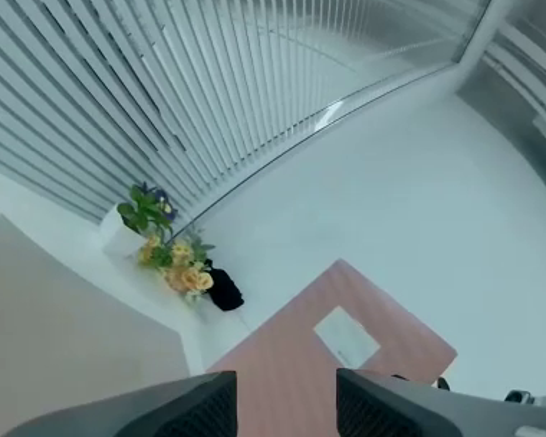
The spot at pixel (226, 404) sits 3.3 in from the camera.
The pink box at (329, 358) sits 9.8 in from the camera.
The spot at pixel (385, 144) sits 39.1 in from the camera.
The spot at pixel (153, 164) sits 16.9 in from the camera.
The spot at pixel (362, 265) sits 30.5 in from the camera.
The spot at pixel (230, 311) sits 28.8 in from the camera.
